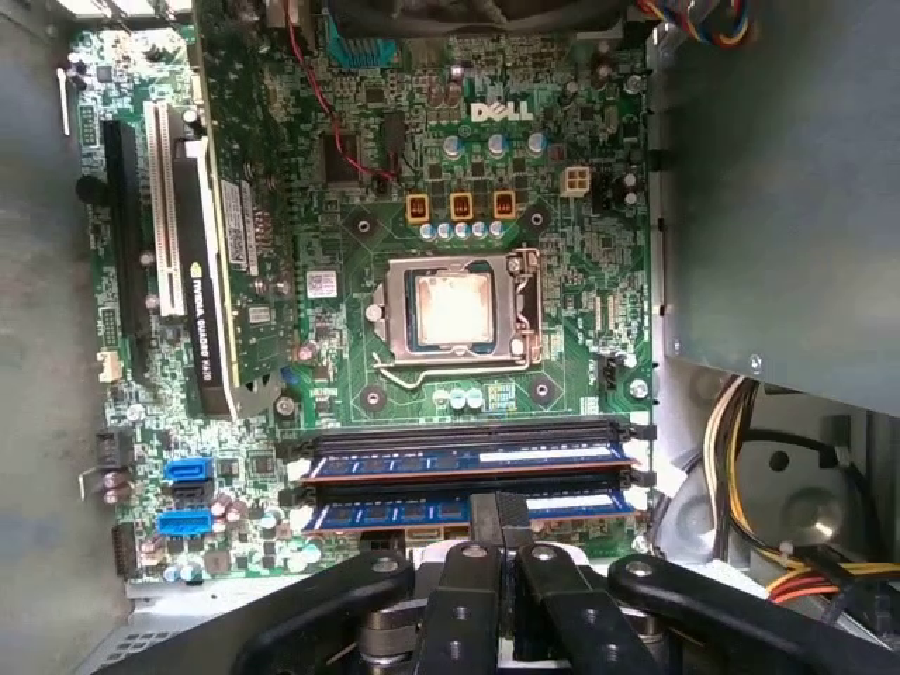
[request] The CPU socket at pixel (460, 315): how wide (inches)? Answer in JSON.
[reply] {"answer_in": 2.0}
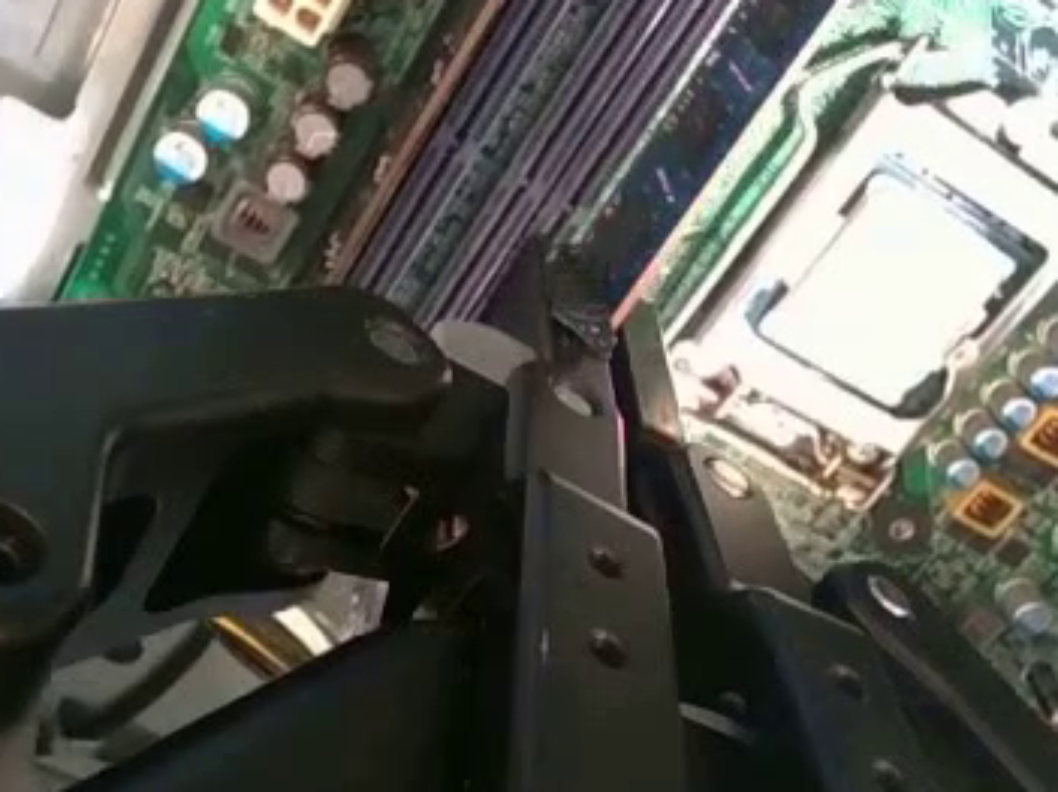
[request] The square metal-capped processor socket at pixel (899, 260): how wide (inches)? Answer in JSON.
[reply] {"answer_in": 2.2}
